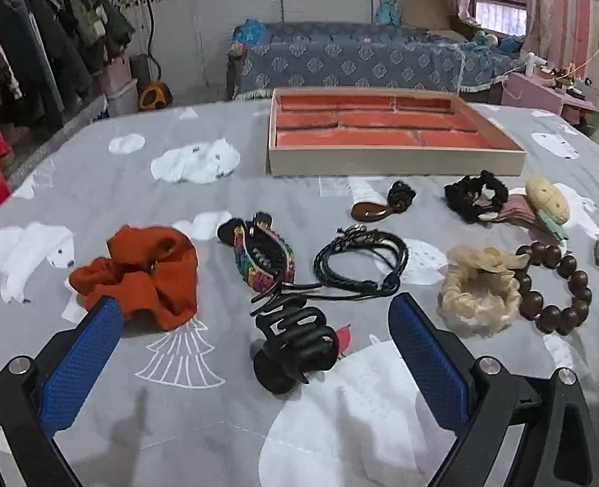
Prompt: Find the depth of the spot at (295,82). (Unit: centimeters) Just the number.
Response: 149.4

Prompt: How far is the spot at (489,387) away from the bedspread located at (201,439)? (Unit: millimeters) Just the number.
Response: 144

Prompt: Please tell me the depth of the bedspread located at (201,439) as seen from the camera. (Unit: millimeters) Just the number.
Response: 146

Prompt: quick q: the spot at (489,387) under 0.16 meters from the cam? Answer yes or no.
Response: Yes

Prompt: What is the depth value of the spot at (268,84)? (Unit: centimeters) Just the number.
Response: 147.4

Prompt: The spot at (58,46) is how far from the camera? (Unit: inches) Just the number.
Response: 44.1

